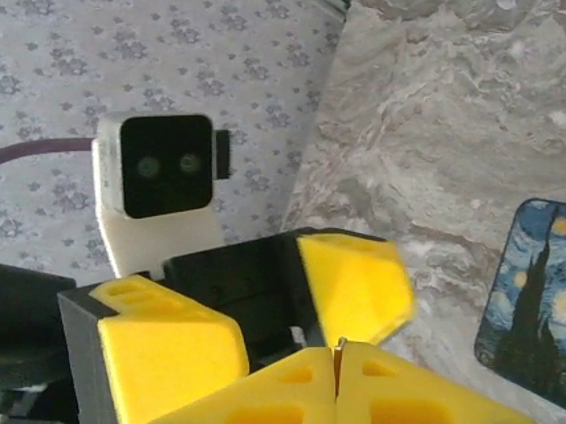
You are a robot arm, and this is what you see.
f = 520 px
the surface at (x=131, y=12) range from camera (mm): 757
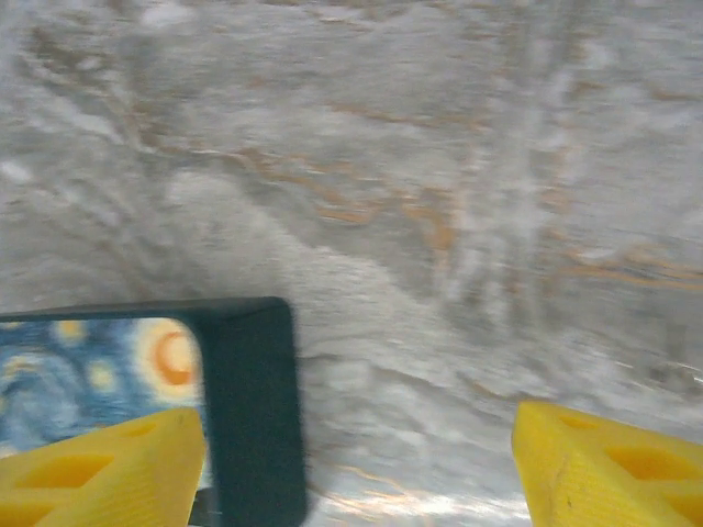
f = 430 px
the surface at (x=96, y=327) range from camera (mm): 169
